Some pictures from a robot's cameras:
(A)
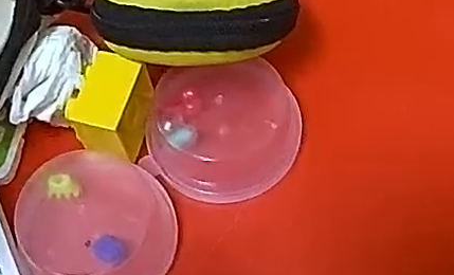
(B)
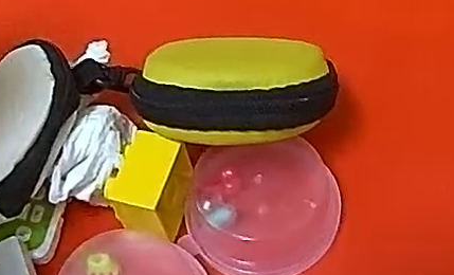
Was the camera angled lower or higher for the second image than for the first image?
Higher
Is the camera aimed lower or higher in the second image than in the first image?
Higher
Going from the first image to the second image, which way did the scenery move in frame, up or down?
Down
